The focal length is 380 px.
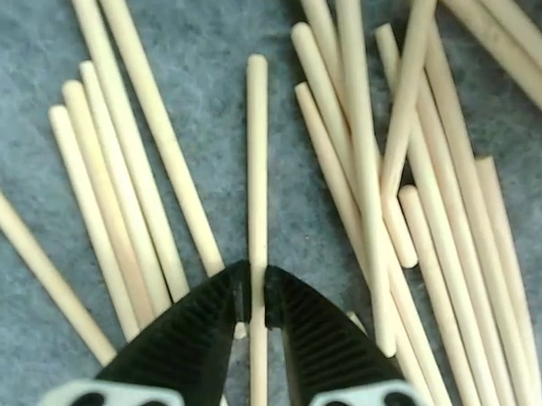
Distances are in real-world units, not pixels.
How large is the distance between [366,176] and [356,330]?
0.040 m

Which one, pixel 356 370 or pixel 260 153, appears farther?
pixel 260 153

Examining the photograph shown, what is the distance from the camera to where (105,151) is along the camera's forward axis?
0.108 metres

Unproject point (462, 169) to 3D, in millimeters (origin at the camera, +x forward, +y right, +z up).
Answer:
(109, 52, 10)

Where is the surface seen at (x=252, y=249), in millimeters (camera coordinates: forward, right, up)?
(118, -9, -14)

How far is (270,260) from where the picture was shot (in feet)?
0.397

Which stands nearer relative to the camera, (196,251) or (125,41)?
(125,41)

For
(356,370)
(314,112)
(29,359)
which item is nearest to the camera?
(356,370)

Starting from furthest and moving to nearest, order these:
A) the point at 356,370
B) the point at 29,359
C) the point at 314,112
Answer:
the point at 29,359, the point at 314,112, the point at 356,370

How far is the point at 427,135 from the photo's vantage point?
0.107 metres

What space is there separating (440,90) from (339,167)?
0.112 ft

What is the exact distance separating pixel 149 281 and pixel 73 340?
0.123 feet

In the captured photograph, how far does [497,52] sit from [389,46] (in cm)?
2.9

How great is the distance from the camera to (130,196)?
4.40 inches

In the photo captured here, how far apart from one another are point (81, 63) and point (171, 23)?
27mm

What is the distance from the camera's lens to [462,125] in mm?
106

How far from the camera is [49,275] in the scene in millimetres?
119

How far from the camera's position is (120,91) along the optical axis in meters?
0.105

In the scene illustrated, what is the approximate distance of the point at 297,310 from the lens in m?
0.101

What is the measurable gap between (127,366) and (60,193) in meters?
0.061

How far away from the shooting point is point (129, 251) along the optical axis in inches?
4.57

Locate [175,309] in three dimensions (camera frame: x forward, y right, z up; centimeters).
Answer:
(9.9, -2.7, -2.7)
